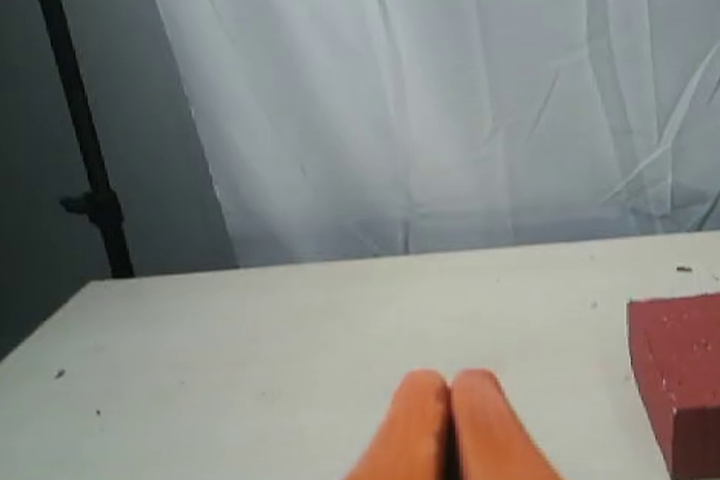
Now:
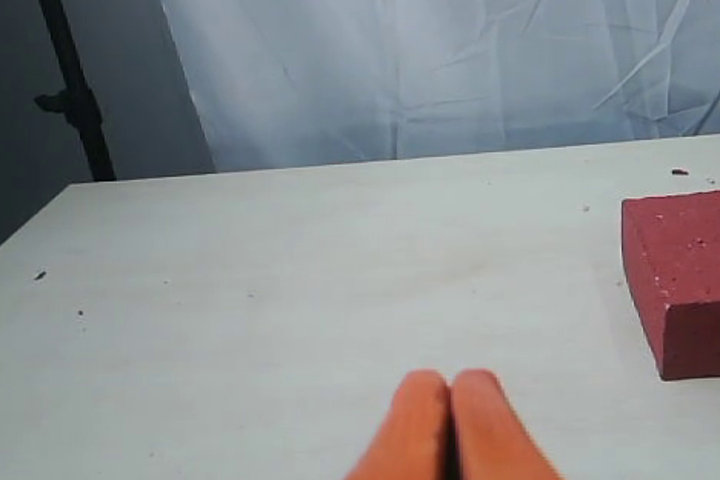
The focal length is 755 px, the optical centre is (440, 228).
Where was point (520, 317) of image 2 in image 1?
[531, 417]
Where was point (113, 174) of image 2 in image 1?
[132, 270]
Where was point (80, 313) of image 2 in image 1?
[98, 412]
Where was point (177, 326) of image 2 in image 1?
[193, 426]
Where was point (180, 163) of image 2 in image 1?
[198, 259]
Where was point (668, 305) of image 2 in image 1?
[675, 408]
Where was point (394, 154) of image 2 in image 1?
[406, 248]
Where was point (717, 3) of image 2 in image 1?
[714, 108]
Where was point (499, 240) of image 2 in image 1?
[509, 338]
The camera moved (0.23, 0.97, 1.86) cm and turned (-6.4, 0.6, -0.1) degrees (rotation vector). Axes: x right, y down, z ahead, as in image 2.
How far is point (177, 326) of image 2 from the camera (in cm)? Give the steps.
In image 1: (193, 426)
Lens distortion: small
With the camera's turn undone = (193, 426) rotated by (6.4, -0.6, 0.1) degrees = (190, 338)
Shift in x = 190 - 177 = 13 px
Pixels from centre = 190 - 440 = -250 px
Depth = (focal length × move right - pixels from centre × move ahead) / shift = (755 × 0.23 - (-250) × 1.86) / 13 = (173.65 - (-465)) / 13 = 638.65 / 13 = 49.1 cm
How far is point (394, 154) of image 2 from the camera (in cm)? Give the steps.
In image 1: (406, 248)
Lens distortion: small
With the camera's turn undone = (406, 248) rotated by (6.4, -0.6, 0.1) degrees = (398, 163)
Shift in y = 163 - 154 = 9 px, too small to triangulate
Depth ≈ 76.2 cm
